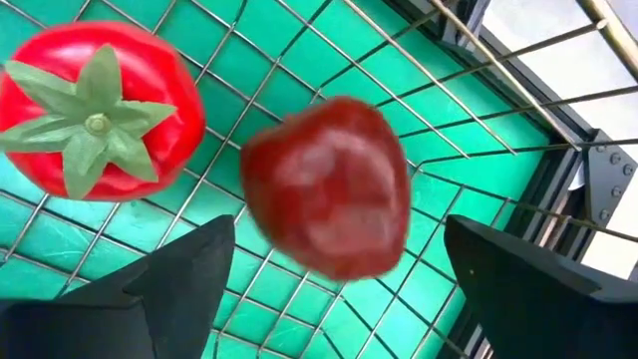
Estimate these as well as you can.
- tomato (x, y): (95, 111)
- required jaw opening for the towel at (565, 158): towel not found
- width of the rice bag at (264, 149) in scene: can't see any rice bag
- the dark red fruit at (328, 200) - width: 7.1 centimetres
